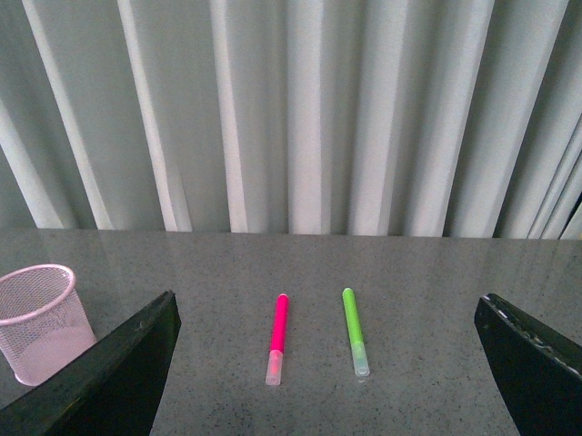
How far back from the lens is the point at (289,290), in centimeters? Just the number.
52
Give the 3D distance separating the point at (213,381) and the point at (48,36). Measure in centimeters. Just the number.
50
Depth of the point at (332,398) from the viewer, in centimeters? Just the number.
37
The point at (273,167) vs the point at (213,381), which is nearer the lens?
point at (213,381)
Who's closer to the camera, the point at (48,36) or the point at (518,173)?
point at (48,36)
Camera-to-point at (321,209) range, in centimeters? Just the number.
64
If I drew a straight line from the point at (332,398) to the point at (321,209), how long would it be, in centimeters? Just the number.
34
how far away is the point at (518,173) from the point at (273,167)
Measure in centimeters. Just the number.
42
